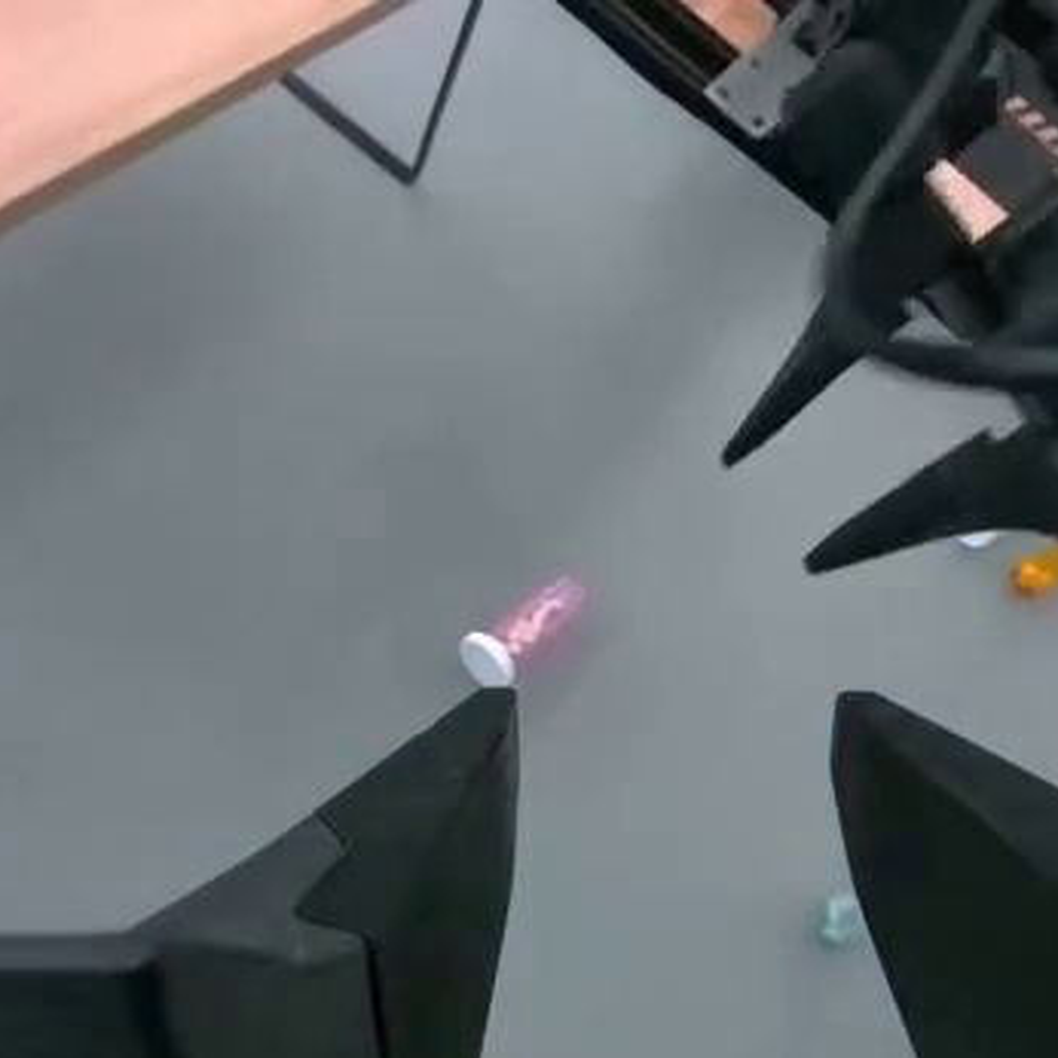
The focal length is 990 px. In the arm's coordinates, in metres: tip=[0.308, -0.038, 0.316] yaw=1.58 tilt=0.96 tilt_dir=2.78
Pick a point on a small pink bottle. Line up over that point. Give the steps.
Small pink bottle: pixel (496, 646)
Spot straight below the gripper: (222, 997)
Gap right in the picture: about 0.085 m
Gap up in the picture: about 0.140 m
Picture right, in the arm's axes = (cos(yaw), sin(yaw)) = (cos(1.58), sin(1.58)) = (-0.009, 1.000)
Picture up, in the arm's axes = (-sin(yaw), cos(yaw)) = (-1.000, -0.009)
Move = gap right * picture right + gap up * picture up = 0.085 * (-0.009, 1.000) + 0.140 * (-1.000, -0.009) = (-0.141, 0.084) m
Target = tip + move = (0.308, -0.038) + (-0.141, 0.084) = (0.167, 0.046) m
Distance to move = sqrt((-0.141)^2 + 0.084^2) = 0.164 m
Lined up before moving (within 0.02 m)? 0.164 >= 0.02, so no
